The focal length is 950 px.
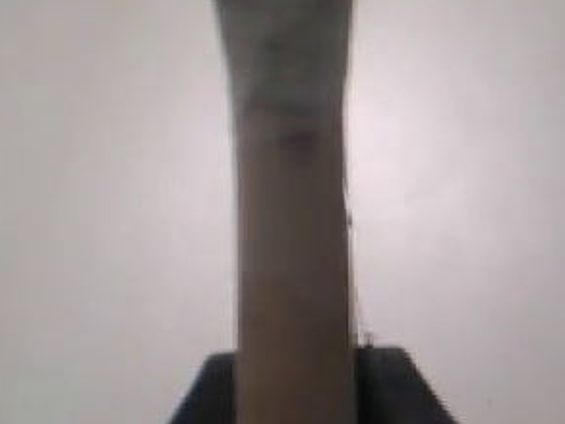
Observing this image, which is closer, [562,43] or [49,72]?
[49,72]

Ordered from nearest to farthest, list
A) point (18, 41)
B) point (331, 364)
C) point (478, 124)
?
1. point (331, 364)
2. point (478, 124)
3. point (18, 41)

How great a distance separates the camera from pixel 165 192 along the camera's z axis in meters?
0.384

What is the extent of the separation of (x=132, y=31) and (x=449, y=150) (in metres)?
0.172

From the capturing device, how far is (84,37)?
46.7cm

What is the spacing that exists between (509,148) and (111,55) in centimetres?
19.3

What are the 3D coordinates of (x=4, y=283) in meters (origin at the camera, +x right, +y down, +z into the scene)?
(-0.099, 0.025, 0.344)

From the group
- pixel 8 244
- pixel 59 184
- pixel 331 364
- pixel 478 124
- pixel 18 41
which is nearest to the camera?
pixel 331 364

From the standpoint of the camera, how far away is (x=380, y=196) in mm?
388

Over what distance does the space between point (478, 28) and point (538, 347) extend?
0.695 feet

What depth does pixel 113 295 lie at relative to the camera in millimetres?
343

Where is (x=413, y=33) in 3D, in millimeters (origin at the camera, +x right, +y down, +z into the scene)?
(67, -91, 483)

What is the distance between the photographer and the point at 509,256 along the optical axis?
1.194 ft

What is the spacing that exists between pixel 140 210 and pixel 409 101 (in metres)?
0.140

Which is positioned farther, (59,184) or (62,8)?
(62,8)

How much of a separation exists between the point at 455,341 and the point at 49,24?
0.266 meters

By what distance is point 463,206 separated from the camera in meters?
0.385

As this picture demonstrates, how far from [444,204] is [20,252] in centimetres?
16.6

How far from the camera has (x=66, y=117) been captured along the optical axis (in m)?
0.419

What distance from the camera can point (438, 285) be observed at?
352 millimetres

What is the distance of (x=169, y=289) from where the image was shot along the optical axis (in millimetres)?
345

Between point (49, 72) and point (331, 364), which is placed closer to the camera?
point (331, 364)

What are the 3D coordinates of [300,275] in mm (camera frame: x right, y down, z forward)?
(2, 7, 98)
